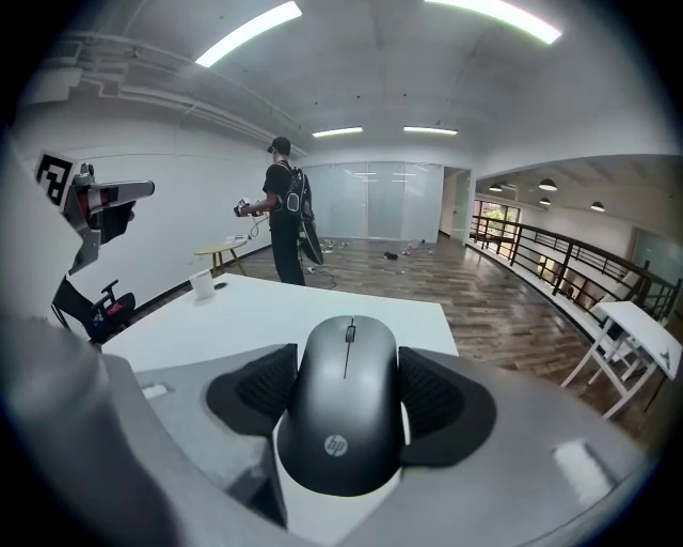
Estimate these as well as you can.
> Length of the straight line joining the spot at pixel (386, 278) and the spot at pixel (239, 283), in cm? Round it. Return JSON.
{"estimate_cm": 195}
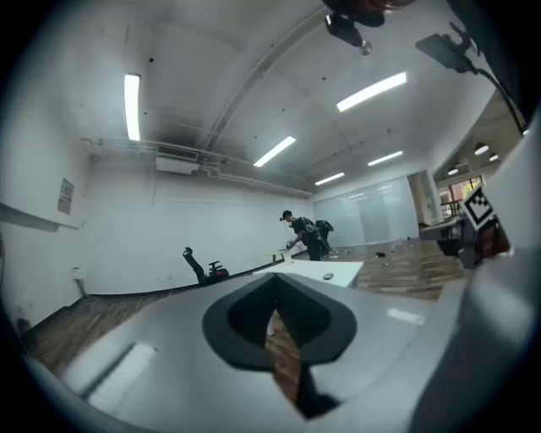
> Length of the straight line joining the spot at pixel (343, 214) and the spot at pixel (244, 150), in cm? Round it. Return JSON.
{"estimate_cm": 429}
